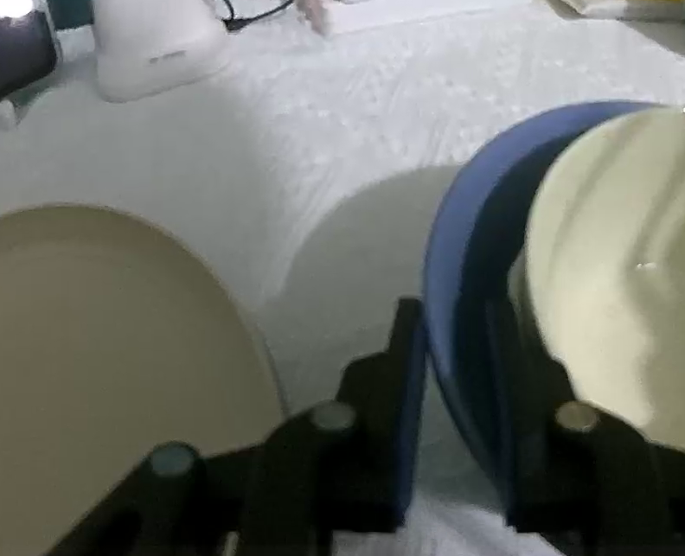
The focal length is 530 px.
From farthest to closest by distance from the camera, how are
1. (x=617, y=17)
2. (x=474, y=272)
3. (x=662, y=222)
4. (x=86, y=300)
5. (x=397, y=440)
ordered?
(x=617, y=17), (x=86, y=300), (x=662, y=222), (x=474, y=272), (x=397, y=440)

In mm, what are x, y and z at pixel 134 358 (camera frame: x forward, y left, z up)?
(187, 78, -32)

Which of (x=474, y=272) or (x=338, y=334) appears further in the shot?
(x=338, y=334)

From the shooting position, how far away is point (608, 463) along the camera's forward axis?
66mm

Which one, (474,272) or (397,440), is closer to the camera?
(397,440)

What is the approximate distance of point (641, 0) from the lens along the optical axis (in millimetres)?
357

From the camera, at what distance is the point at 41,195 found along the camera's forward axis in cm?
27.0

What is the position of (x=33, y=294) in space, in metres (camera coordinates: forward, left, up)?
(0.198, 0.132, -0.013)

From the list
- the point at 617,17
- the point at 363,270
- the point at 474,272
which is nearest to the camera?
the point at 474,272

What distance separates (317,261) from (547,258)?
0.414 feet

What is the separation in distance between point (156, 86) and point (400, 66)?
0.549 ft

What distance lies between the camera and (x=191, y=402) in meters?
0.175

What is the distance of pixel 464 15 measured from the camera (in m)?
0.376

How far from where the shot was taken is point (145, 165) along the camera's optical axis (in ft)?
0.928

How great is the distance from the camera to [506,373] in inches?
3.67

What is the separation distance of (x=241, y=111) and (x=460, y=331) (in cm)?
23.7

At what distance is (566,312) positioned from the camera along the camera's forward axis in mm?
156

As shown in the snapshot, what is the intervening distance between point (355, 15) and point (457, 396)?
0.325 meters

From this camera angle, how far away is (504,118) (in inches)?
11.55

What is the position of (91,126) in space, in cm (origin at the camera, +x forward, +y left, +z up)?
(30.7, 16.6, 8.8)

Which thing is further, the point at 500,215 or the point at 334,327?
the point at 334,327

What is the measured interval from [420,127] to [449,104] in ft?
0.098

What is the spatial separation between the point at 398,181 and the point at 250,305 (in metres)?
0.100
